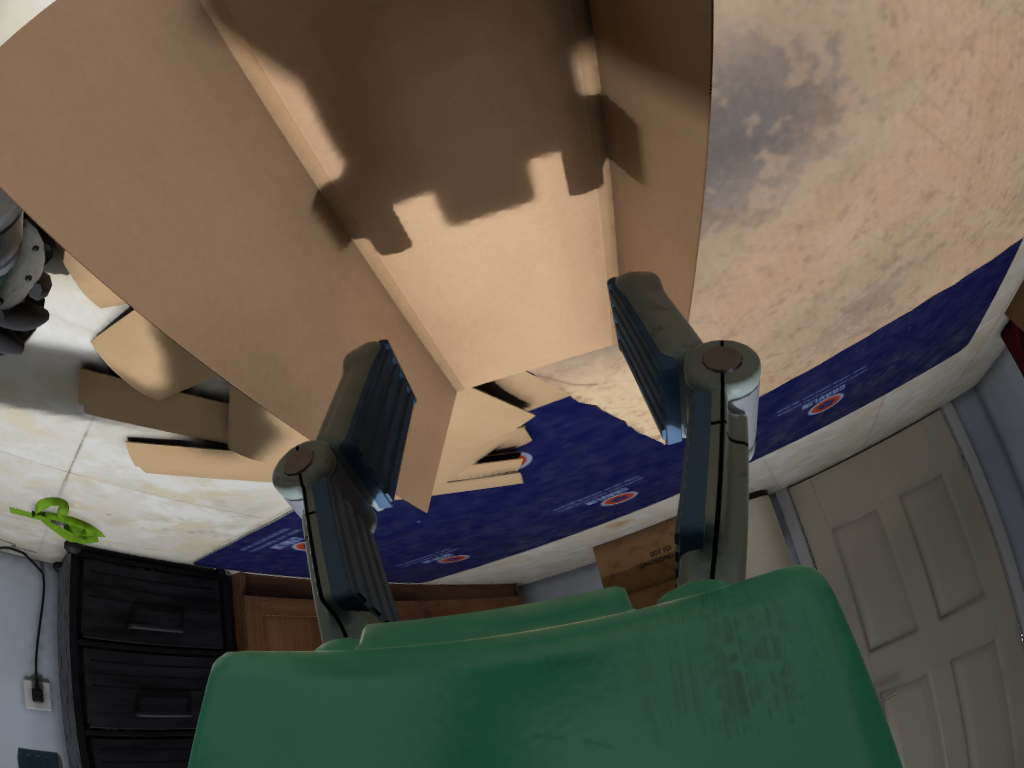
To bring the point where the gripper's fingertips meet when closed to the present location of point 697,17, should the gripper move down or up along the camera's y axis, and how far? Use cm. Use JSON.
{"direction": "up", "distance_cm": 6.9}

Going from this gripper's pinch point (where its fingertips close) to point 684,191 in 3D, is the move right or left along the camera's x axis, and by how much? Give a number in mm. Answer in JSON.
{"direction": "right", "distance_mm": 49}

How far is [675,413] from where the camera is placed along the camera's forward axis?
98 millimetres

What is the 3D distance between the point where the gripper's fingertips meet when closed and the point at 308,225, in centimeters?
8.2

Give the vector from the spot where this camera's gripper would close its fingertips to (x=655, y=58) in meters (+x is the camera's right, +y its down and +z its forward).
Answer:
(0.037, -0.074, -0.027)

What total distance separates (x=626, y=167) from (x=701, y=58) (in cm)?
6.9

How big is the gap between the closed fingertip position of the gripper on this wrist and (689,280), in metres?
0.069

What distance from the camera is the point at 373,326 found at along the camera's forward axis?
0.631 ft

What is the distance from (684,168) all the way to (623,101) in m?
0.032

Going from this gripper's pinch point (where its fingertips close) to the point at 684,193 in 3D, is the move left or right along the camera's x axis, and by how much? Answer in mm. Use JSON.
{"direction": "right", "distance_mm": 49}

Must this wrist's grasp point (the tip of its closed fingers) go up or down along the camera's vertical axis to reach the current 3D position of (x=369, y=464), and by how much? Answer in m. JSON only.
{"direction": "down", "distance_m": 0.023}

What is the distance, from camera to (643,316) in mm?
105

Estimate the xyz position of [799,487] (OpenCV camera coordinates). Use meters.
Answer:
(1.221, 0.440, 1.830)

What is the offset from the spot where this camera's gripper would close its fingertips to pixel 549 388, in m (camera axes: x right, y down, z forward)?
(0.038, 0.010, 0.360)

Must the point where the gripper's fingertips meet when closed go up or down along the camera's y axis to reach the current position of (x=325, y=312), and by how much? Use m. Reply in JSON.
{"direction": "up", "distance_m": 0.019}

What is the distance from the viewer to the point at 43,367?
1.178 feet

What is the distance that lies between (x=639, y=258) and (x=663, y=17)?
0.347ft

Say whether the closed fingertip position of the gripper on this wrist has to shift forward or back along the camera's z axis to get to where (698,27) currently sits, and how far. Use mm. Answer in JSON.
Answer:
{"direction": "back", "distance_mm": 49}

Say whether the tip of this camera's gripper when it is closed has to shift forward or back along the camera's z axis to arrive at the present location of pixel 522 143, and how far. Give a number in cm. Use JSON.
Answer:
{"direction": "forward", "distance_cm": 2.5}

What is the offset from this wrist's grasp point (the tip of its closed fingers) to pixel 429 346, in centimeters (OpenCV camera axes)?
(-3.9, -1.3, 11.3)
